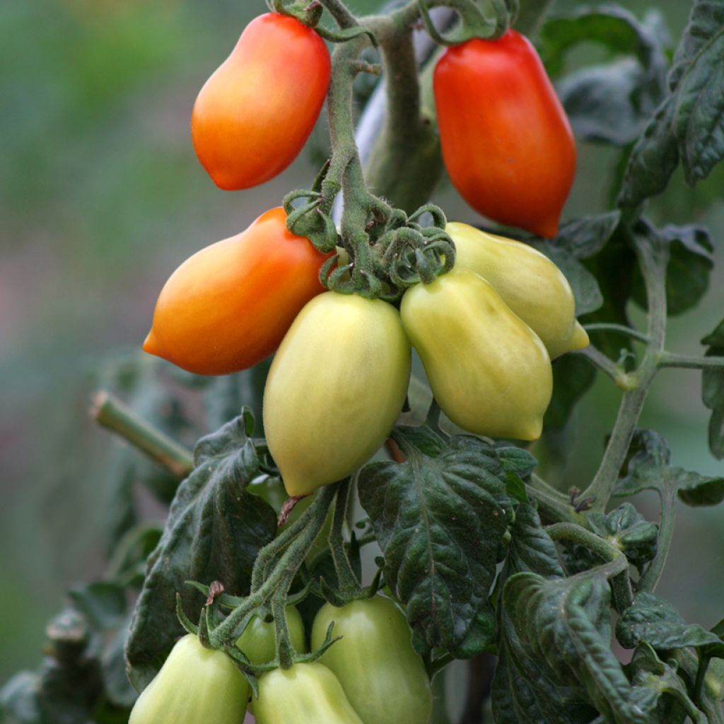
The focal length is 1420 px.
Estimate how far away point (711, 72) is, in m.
0.521
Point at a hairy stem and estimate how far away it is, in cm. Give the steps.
Position in the image: (640, 377)
Opposite edges: (604, 510), (662, 247)
Size in pixels = √((662 − 604)² + (510 − 247)²) = 269 px
Actual size ≈ 10.1 cm
Depth = focal length × actual size / size in pixels = 1420 × 10.1 / 269 = 53.3 cm
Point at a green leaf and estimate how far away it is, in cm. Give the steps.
Position in the image: (202, 544)
Opposite edges: (134, 685), (252, 418)
Size in pixels = √((252 − 134)² + (685 − 418)²) = 292 px
Actual size ≈ 9.8 cm
Depth = focal length × actual size / size in pixels = 1420 × 9.8 / 292 = 47.7 cm
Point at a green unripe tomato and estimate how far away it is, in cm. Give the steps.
Position in the image: (334, 389)
Opposite edges: (295, 494), (368, 299)
Size in pixels = √((368 − 295)² + (494 − 299)²) = 208 px
Actual size ≈ 6.2 cm
Depth = focal length × actual size / size in pixels = 1420 × 6.2 / 208 = 42.3 cm
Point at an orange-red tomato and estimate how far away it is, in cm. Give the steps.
Position in the image: (505, 131)
Opposite edges: (474, 39), (539, 235)
Size in pixels = √((539 − 474)² + (235 − 39)²) = 206 px
Actual size ≈ 7.6 cm
Depth = focal length × actual size / size in pixels = 1420 × 7.6 / 206 = 52.4 cm
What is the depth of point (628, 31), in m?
0.675
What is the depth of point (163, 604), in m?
0.477
